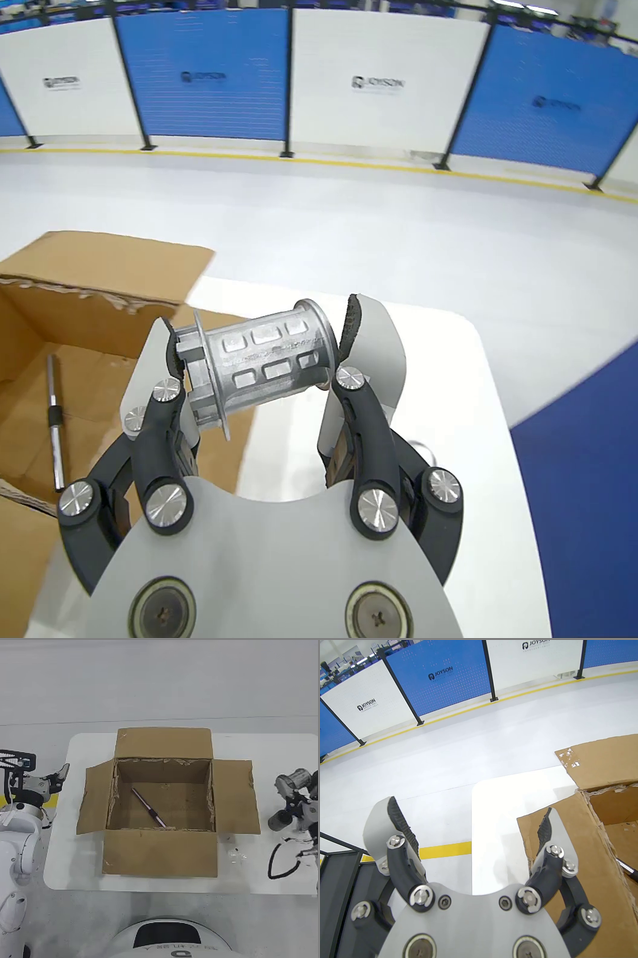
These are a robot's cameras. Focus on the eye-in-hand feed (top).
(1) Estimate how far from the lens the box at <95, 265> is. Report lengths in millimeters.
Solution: It's about 358 mm away.
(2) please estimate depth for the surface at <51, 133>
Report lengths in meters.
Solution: Around 2.498 m.
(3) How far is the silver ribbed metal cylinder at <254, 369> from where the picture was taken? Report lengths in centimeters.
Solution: It's roughly 14.5 cm from the lens.
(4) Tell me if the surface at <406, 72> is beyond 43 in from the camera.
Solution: yep
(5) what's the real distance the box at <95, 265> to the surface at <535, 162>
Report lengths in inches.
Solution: Approximately 139.1 in.
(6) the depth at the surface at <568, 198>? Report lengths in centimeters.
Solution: Approximately 271.7 cm.
